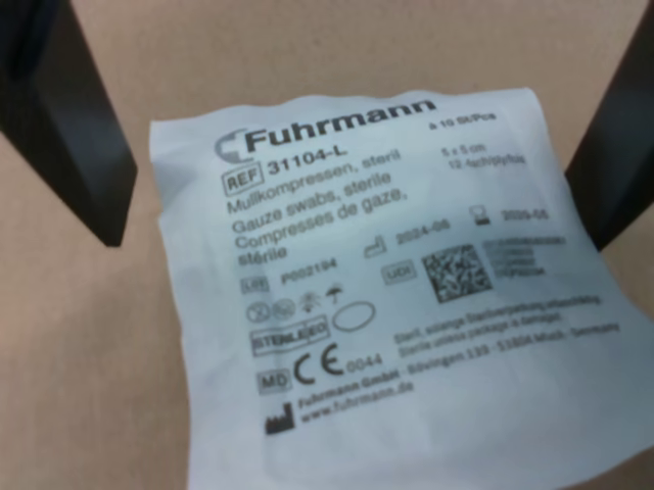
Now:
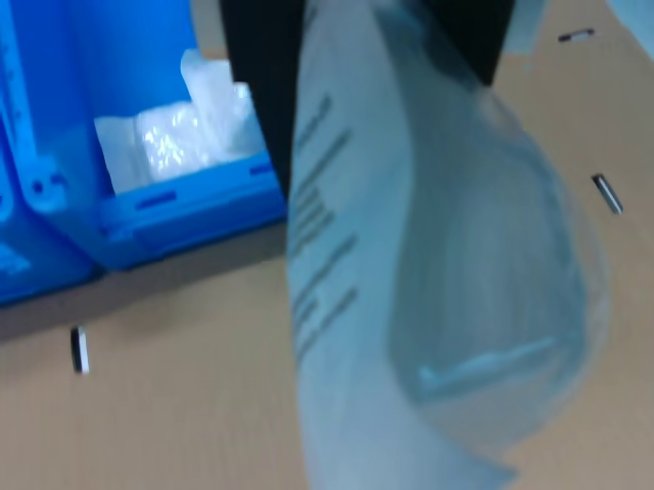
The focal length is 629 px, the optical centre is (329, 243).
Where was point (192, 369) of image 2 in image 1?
out of view
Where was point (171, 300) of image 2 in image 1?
out of view
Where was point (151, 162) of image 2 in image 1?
out of view
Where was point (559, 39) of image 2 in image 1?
out of view
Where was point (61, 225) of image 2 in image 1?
out of view
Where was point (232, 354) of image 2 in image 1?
out of view
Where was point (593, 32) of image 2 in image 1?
out of view
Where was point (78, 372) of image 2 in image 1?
out of view
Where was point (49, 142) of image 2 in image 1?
out of view
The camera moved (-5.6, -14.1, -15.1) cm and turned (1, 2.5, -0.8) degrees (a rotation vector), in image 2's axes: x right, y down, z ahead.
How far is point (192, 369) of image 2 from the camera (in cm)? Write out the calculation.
In image 1: out of view, so can't triangulate
Estimated depth ≈ 33.9 cm
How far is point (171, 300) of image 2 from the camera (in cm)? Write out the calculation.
In image 1: out of view, so can't triangulate
Estimated depth ≈ 36.0 cm
